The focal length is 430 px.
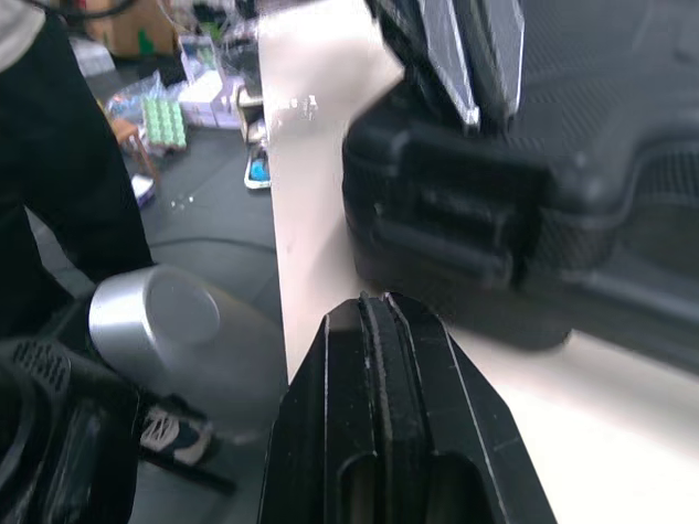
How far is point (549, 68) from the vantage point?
0.334 feet

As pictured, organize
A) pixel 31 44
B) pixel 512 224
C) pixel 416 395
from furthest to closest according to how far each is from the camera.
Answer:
pixel 31 44 → pixel 512 224 → pixel 416 395

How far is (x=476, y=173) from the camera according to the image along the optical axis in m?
0.090

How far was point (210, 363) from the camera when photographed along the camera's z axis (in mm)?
313

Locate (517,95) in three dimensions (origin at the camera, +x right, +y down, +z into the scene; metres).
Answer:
(0.035, -0.035, 0.089)

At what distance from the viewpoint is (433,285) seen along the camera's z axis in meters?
0.109

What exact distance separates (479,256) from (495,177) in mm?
18

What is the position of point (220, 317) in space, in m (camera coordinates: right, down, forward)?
(-0.099, 0.042, 0.332)

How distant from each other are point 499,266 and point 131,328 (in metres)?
0.255

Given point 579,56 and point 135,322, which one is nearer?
point 579,56

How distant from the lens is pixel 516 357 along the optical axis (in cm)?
10.8

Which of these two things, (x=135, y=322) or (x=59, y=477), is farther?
(x=135, y=322)

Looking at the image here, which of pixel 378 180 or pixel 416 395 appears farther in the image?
pixel 378 180

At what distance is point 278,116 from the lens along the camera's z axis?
23.7cm

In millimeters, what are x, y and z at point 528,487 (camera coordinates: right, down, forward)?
(22, 28, 54)

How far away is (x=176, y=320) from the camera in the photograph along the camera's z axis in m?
0.300

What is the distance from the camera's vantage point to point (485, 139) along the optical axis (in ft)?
0.288

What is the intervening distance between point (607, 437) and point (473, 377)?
0.048 metres

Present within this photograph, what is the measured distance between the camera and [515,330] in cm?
10.5

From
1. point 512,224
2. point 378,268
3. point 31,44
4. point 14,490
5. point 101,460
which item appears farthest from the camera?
point 31,44

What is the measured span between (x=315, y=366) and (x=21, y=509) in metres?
0.195

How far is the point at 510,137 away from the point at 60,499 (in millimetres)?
235
